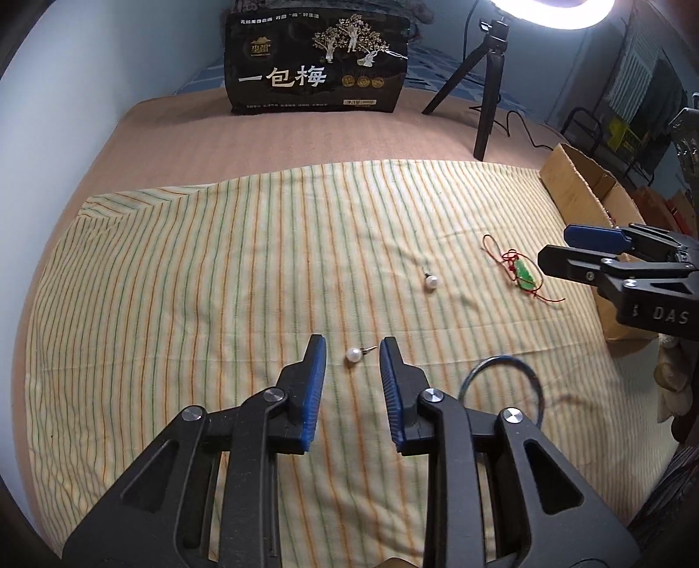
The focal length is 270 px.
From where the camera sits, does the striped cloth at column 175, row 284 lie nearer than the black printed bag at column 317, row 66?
yes
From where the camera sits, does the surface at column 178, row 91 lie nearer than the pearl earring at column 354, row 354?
no
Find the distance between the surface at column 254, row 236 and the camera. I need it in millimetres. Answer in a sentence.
From where the picture was taken, the surface at column 254, row 236 is about 182 millimetres away.
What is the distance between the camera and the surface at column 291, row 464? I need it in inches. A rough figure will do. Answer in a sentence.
The depth of the surface at column 291, row 464 is 4 inches.
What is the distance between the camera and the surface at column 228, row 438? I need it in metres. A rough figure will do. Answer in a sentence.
Looking through the camera, the surface at column 228, row 438 is about 0.06 metres away.
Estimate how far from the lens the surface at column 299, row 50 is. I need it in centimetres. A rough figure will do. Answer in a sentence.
In this image, the depth of the surface at column 299, row 50 is roughly 24 centimetres.
